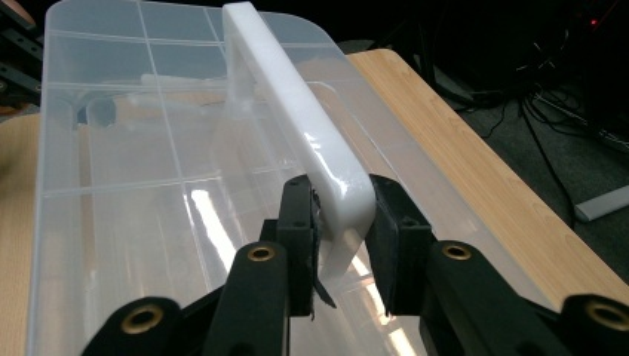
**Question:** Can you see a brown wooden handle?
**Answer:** no

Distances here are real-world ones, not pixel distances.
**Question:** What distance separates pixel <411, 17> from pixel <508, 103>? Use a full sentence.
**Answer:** Taking depth into account, pixel <411, 17> and pixel <508, 103> are 0.666 metres apart.

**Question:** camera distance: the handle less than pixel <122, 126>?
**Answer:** yes

